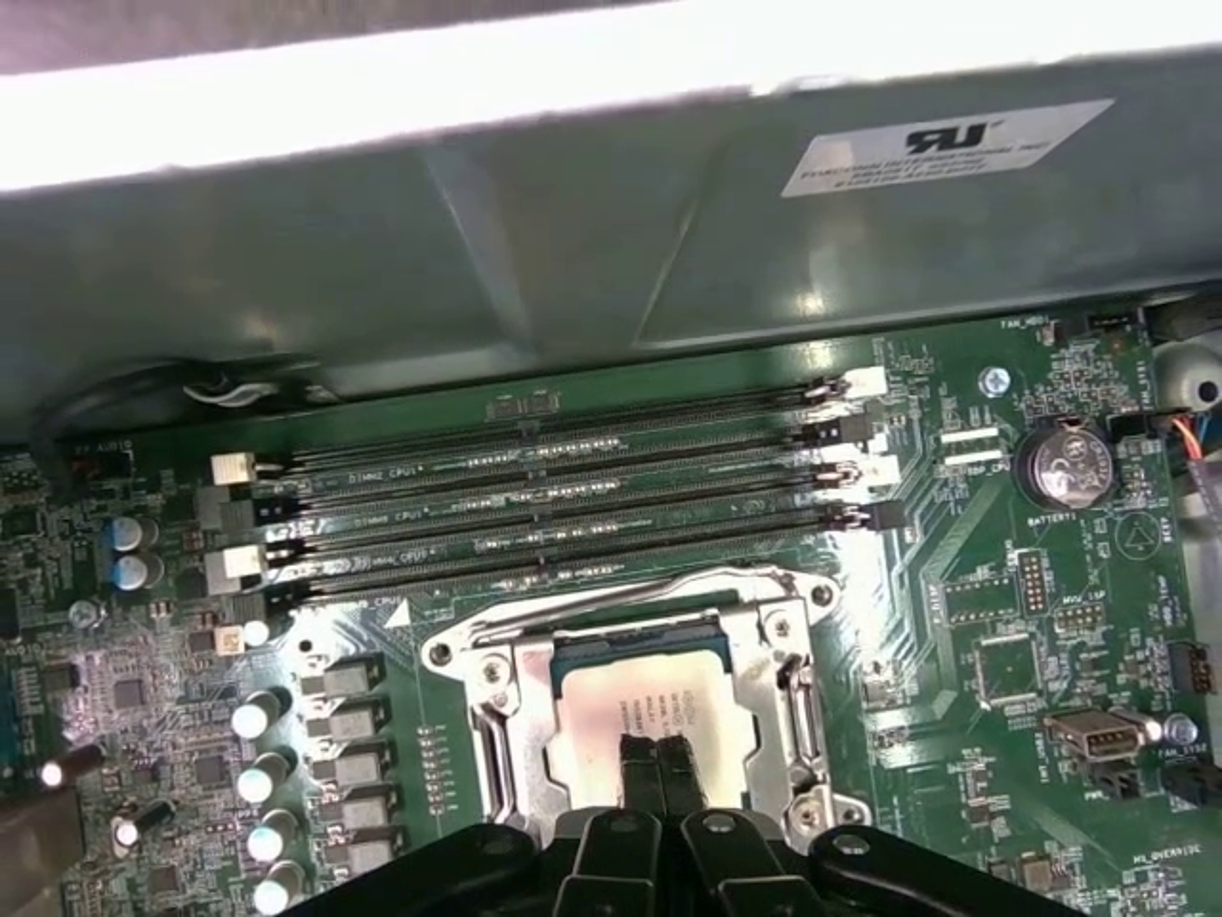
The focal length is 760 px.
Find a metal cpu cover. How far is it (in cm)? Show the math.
Position in the image: (558, 682)
Edges: (477, 750), (817, 701)
Size in the image = sqrt((817 - 477)**2 + (750 - 701)**2) = 344 px
Real size ~ 8.2 cm
Depth = focal length * real size / size in the image = 760 * 8.2 / 344 = 18.1 cm
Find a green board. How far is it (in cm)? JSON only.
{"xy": [1003, 612], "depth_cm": 19.0}
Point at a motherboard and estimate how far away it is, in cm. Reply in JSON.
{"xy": [308, 644], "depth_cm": 18.1}
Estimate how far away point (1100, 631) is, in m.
0.191
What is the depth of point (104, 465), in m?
0.180
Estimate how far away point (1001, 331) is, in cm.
19.1
